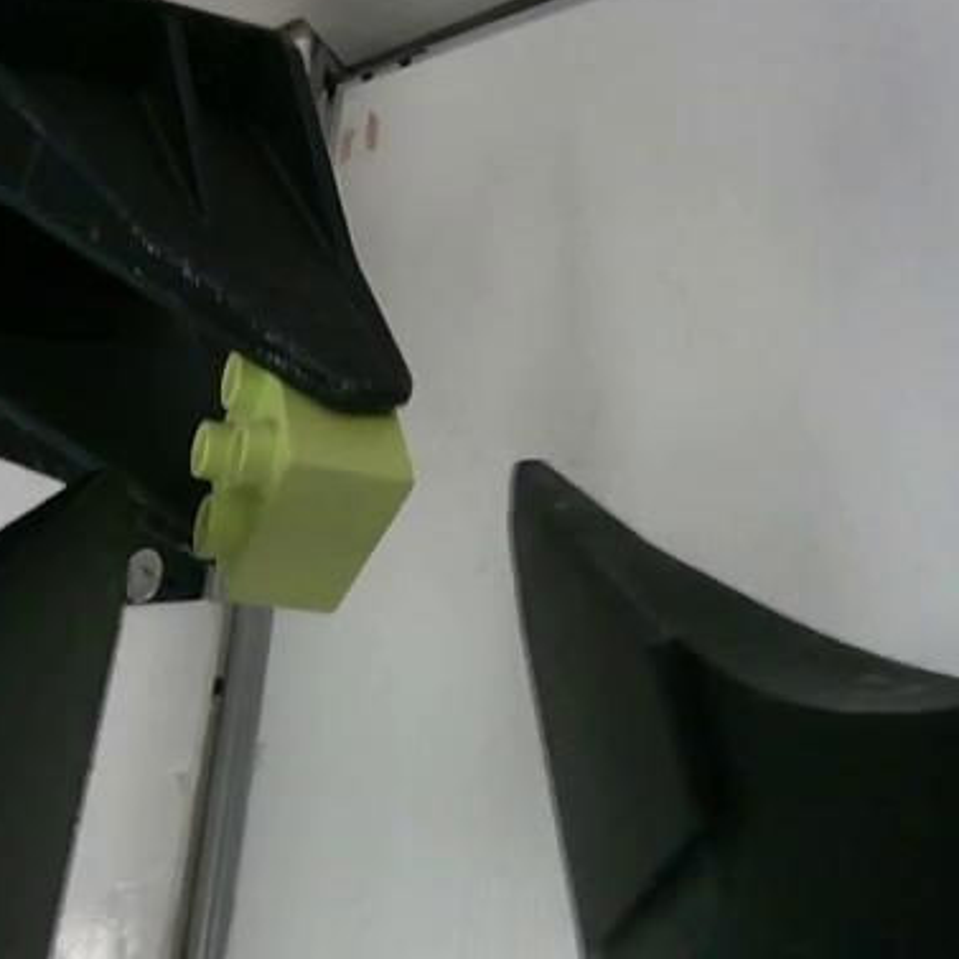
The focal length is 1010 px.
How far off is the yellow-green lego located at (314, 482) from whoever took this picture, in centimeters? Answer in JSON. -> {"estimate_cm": 14}
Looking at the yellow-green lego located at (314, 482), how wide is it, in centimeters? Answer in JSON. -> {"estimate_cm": 3}
